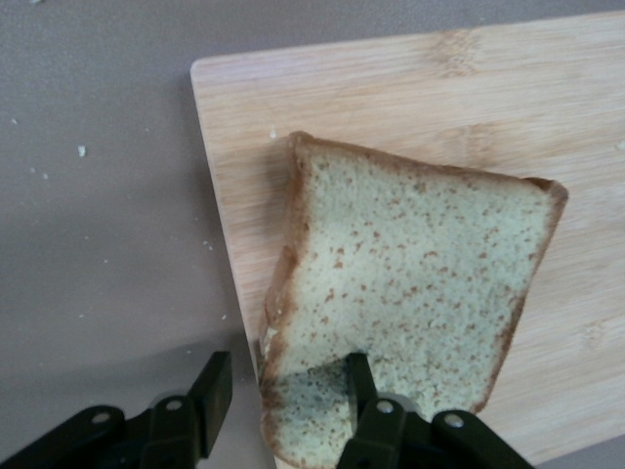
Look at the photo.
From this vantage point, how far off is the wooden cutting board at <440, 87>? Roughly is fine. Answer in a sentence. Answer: The wooden cutting board at <440, 87> sits about 0.15 m away.
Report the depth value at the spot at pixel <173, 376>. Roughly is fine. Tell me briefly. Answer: 0.17 m or so.
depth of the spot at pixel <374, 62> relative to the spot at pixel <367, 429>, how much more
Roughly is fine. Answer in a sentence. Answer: The gap is 0.04 m.
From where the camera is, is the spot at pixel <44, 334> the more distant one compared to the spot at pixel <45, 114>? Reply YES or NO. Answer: YES.
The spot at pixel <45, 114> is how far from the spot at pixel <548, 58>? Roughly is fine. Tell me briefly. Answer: Around 0.19 m.
